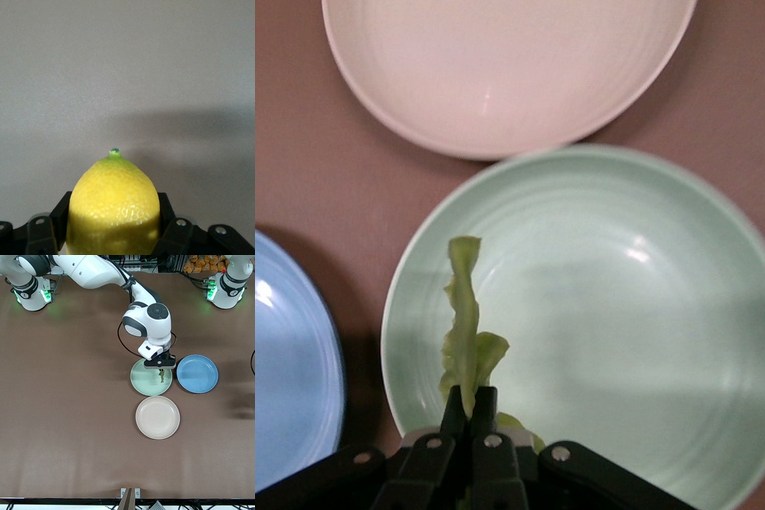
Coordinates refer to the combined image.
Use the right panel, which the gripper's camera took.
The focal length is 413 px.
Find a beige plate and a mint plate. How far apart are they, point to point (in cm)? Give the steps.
Beige plate: pixel (509, 64), depth ~ 23.8 cm
Mint plate: pixel (657, 319), depth ~ 21.7 cm
Offset in the image plane ~ 16.4 cm
Depth offset = 23.8 - 21.7 = 2.1 cm
Total distance = sqrt(offset in the image plane**2 + depth offset**2) = sqrt(16.4**2 + 2.1**2) = 16.5 cm
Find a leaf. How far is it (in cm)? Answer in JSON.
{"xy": [464, 330], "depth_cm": 15.9}
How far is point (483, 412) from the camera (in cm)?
13.8
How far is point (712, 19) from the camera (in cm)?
21.9
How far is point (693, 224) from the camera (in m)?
0.214
